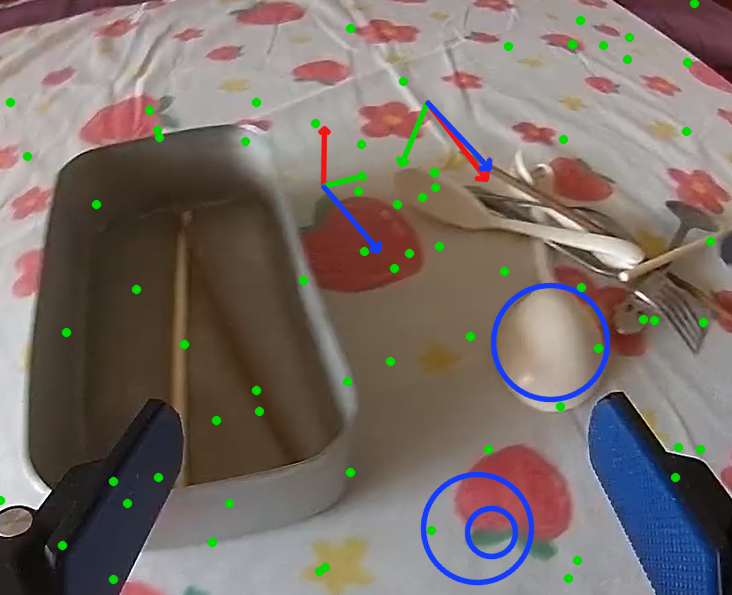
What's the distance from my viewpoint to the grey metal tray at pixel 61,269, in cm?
25.4 cm
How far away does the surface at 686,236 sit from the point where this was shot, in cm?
34.0 cm
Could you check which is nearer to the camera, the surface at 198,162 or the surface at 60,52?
The surface at 198,162
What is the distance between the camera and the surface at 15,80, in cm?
46.8 cm
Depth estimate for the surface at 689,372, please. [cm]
26.6 cm
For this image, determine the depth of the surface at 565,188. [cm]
36.8 cm
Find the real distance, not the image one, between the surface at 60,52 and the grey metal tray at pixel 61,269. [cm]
39.6 cm
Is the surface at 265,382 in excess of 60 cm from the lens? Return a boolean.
False
